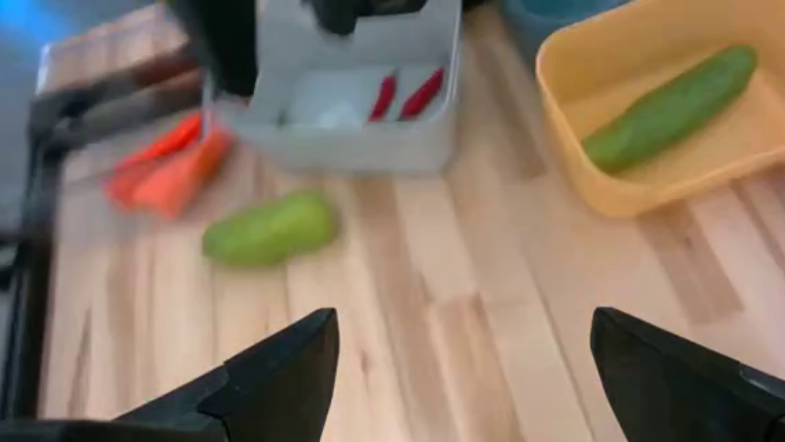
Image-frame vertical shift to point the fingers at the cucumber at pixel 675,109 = Up
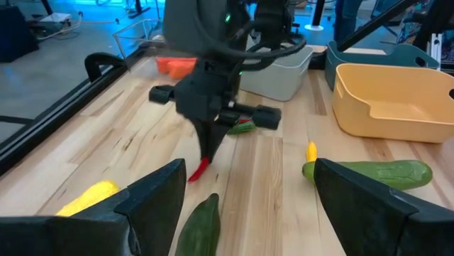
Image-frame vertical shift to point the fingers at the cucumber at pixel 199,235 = Down
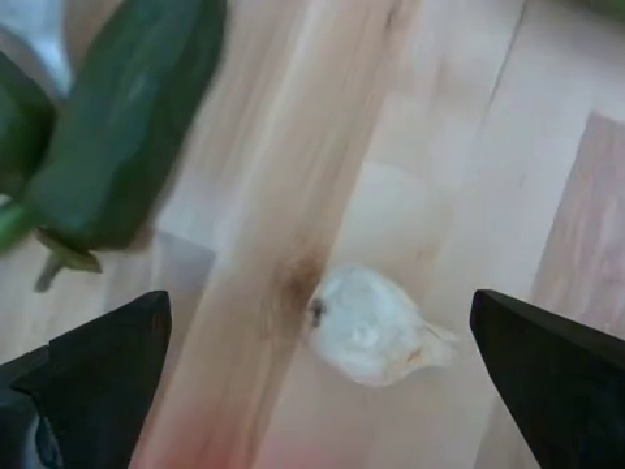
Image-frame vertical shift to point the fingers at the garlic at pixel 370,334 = Down
